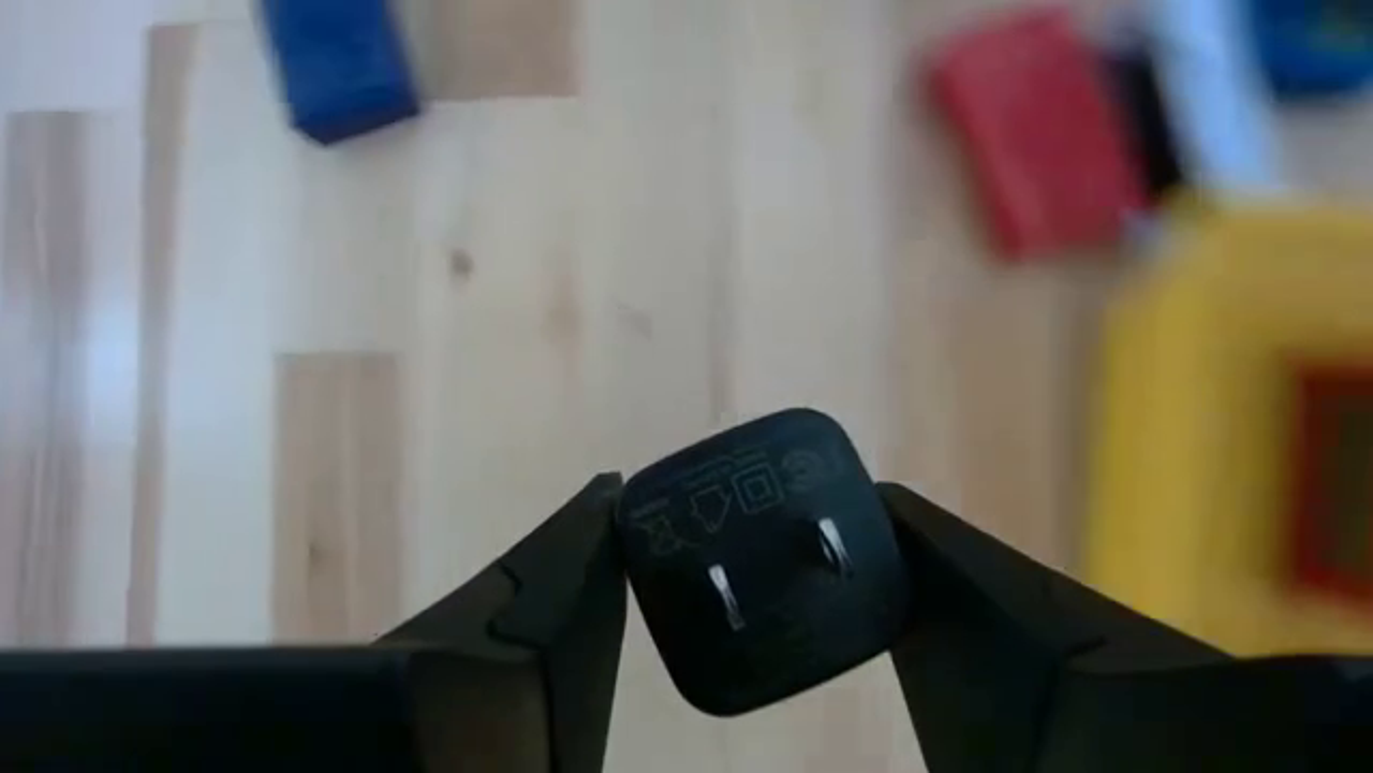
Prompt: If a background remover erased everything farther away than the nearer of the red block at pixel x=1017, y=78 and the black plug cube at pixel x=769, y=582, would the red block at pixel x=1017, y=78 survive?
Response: No.

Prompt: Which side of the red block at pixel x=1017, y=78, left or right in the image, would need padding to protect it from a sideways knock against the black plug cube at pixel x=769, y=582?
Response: Left.

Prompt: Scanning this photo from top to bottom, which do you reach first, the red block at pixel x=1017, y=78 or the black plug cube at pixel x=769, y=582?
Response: The red block.

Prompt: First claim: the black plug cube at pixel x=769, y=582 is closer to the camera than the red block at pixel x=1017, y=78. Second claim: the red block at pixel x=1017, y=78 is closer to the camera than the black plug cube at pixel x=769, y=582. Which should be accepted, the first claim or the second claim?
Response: The first claim.

